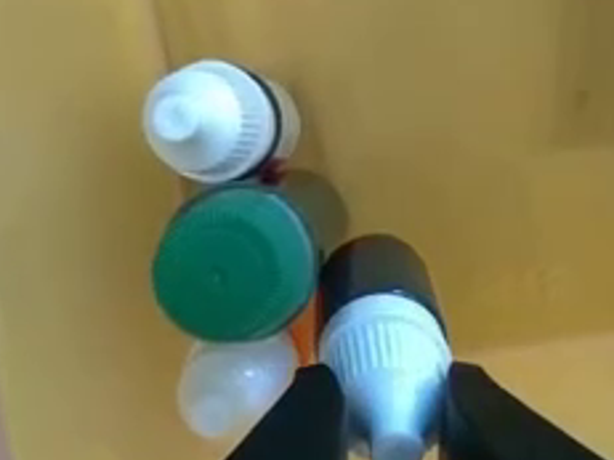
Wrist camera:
From the viewpoint of this photo, the pale cap at (378, 336) is 10.4 cm away.
From where the picture was taken, the white-capped bottle at (216, 118) is about 12.0 cm away.
The camera's distance to the surface at (570, 317) comes out to 15.9 cm.
The camera sees the surface at (352, 299) at a depth of 11.0 cm.
Comparing how far the surface at (216, 1) and the surface at (237, 158) are from the camera, the nearer is the surface at (237, 158).
The estimated depth of the surface at (227, 51) from the camera is 16.3 cm.
The surface at (89, 3) appears at a camera distance of 14.8 cm.
Measured from the camera, the surface at (360, 78) is 16.1 cm away.
